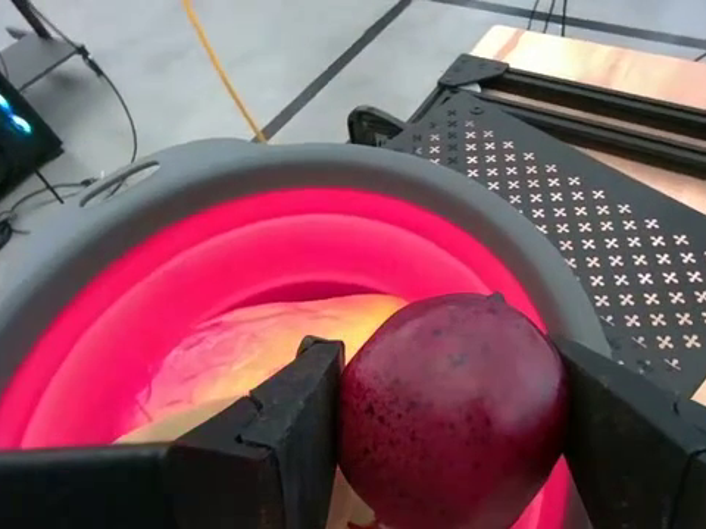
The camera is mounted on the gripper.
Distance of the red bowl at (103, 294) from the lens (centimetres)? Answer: 19.3 cm
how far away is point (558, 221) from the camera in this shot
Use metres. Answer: 0.246 m
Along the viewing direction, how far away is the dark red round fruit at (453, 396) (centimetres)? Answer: 7.3 cm
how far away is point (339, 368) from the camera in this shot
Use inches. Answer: 3.7 in
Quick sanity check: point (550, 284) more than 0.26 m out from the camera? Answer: no
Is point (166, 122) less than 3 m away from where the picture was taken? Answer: yes
